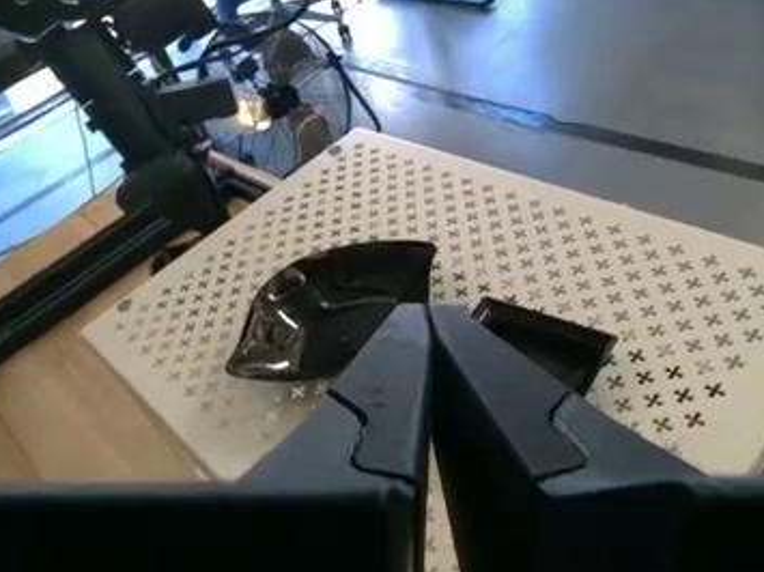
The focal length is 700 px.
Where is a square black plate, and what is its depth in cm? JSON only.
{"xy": [567, 347], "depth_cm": 28.4}
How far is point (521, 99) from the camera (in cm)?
247.0
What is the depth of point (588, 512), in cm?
5.0
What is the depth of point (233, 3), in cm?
257.8
